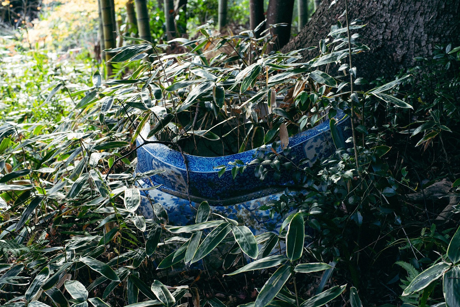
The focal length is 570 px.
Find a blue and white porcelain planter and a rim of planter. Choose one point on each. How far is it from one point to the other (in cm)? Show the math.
Blue and white porcelain planter: pixel (224, 187), depth ≈ 151.8 cm
Rim of planter: pixel (209, 163), depth ≈ 153.7 cm
Gap across the image ≈ 7.5 cm
Depth gap = 153.7 - 151.8 = 1.9 cm
Total distance = √(gap across the image² + depth gap²) = √(7.5² + 1.9²) = 7.7 cm
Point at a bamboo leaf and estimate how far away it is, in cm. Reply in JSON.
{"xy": [295, 237], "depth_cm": 116.1}
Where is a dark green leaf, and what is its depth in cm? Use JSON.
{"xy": [262, 264], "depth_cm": 117.1}
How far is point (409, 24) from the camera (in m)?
1.838
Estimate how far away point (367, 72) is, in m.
1.935
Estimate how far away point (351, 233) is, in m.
1.402
